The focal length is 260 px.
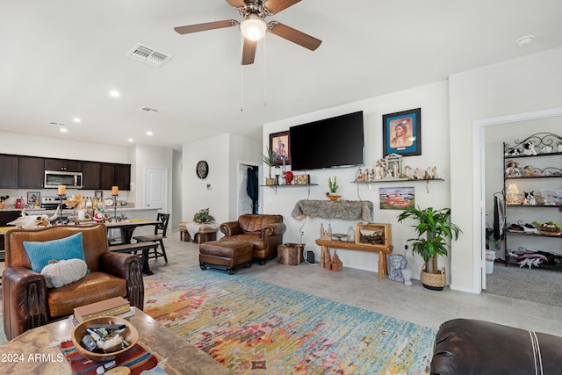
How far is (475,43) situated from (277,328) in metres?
3.49

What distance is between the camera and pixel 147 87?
3785 millimetres

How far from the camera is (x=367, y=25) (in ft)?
8.01

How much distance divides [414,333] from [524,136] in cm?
442

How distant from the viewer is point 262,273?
4043 millimetres

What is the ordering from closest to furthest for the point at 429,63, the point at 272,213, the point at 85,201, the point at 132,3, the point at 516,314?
the point at 132,3, the point at 516,314, the point at 429,63, the point at 85,201, the point at 272,213

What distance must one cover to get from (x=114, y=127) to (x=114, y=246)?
345 centimetres

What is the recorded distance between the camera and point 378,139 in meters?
4.21

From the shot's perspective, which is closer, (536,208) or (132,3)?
(132,3)

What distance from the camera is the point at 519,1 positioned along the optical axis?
2.13 meters

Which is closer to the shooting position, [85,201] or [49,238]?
[49,238]

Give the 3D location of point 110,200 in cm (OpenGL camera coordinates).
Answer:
(-283, -22, -429)

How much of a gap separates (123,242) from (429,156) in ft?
16.2

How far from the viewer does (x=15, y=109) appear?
4.68 m

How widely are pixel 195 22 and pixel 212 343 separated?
2832mm

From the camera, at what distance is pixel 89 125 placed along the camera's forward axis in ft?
18.9

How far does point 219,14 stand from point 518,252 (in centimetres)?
576

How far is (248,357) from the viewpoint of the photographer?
1.92 metres

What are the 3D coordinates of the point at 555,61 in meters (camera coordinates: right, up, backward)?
(3.01, 1.38, -2.85)

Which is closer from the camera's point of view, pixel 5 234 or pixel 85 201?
pixel 5 234

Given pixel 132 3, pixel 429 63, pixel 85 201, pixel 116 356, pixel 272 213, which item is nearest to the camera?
pixel 116 356

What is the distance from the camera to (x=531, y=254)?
14.0 ft

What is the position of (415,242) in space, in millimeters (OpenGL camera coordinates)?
(1823, -748, -3508)
